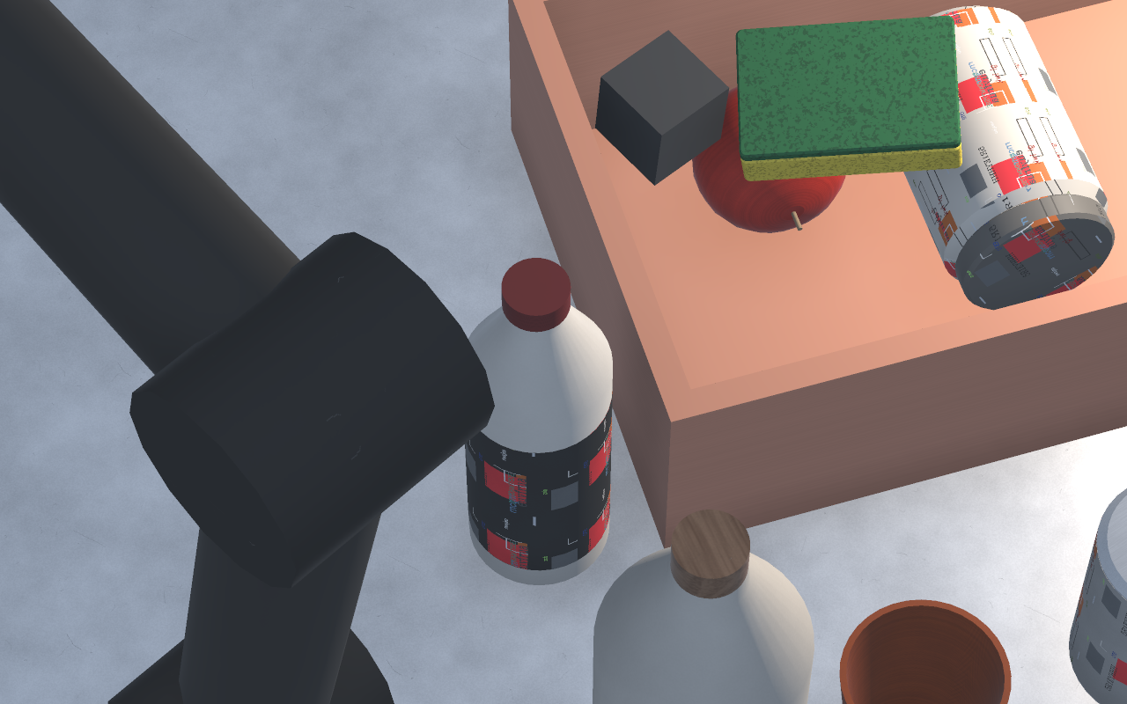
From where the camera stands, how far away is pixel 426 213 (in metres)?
1.764

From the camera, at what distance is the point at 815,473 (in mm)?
1640

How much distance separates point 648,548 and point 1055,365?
8.38 inches

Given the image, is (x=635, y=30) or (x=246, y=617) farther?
(x=635, y=30)

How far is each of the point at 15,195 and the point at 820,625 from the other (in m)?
0.587

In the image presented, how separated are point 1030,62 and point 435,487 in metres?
0.364

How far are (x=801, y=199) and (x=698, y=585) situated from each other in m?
0.439

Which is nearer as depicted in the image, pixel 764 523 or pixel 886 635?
pixel 886 635

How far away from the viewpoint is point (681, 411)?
156.1 centimetres

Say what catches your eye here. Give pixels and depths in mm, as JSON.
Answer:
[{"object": "sponge", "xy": [848, 99], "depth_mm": 1660}, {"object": "bottle", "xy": [541, 432], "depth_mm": 1529}]

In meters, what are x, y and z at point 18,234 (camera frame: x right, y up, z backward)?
(-0.278, 0.060, -1.757)

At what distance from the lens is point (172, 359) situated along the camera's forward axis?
3.668 ft

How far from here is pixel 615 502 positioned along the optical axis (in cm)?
167.3

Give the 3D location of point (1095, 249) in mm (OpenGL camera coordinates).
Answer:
(261, 50, -1695)

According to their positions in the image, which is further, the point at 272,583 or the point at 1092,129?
the point at 1092,129

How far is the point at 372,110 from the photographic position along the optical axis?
1.799 meters

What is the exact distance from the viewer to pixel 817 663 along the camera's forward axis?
5.338ft

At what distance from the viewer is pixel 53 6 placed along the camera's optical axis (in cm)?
122.0
